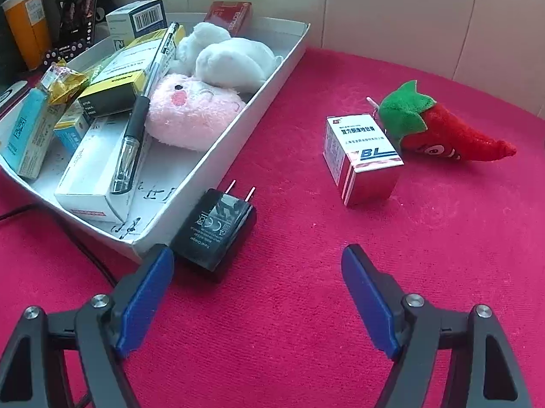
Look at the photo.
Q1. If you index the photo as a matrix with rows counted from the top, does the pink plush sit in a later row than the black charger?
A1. no

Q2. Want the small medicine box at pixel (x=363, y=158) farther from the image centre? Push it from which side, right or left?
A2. left

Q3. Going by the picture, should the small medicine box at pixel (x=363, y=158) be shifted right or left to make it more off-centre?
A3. right

